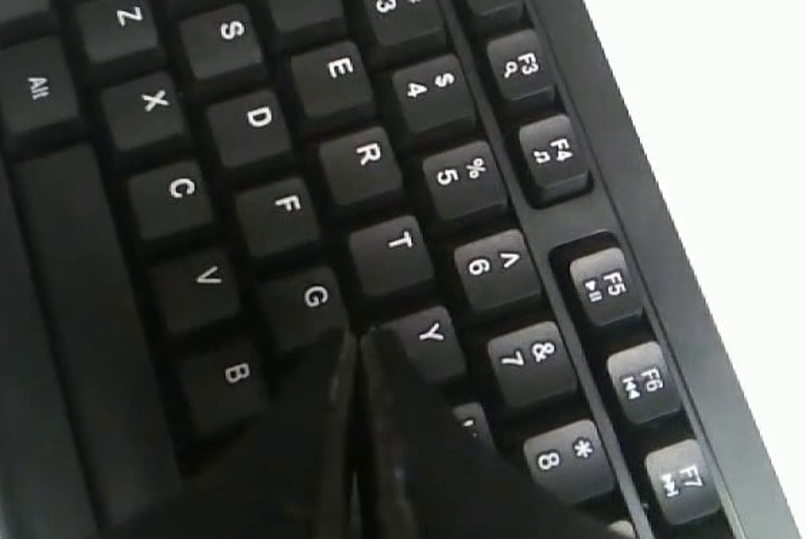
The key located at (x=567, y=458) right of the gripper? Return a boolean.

True

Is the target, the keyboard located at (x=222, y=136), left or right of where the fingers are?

left

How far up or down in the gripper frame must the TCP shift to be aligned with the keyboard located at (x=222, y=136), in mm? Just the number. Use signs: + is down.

-40

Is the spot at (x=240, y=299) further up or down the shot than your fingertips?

Up

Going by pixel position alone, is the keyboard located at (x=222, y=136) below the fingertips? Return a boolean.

False

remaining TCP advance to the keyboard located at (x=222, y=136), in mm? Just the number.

38

